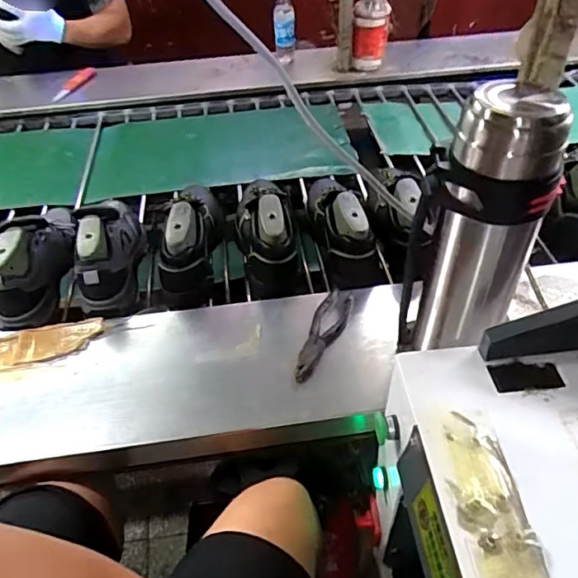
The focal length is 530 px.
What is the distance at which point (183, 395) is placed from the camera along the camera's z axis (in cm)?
76.2

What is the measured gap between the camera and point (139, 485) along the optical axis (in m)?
1.446

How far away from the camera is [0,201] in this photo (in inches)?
45.73

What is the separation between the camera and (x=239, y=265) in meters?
1.542

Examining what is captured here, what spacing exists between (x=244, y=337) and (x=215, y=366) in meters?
0.070

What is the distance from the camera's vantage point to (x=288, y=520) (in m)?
0.667

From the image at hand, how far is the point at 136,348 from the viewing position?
82.6 centimetres

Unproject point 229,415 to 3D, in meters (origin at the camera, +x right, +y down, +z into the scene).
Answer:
(-0.081, 0.174, 0.732)

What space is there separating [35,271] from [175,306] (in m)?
0.259

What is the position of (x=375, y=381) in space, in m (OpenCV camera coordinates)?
(0.124, 0.132, 0.764)

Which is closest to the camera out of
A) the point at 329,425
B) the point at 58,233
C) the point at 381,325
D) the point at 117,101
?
the point at 329,425

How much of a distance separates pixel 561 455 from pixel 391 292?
431 mm

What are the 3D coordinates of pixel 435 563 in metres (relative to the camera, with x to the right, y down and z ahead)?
(0.136, 0.256, 0.496)

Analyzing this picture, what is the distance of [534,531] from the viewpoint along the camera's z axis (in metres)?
0.466

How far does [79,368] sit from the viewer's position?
81.1 cm

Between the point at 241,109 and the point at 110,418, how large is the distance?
1.050 m

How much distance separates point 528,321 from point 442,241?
0.129 m

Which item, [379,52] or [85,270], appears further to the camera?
[379,52]

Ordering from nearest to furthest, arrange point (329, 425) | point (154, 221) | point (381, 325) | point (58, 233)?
point (329, 425)
point (381, 325)
point (58, 233)
point (154, 221)

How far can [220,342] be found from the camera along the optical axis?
33.01 inches

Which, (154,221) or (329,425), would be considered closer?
(329,425)

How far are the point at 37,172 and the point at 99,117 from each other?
1.045 ft

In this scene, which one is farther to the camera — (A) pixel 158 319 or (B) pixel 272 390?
(A) pixel 158 319
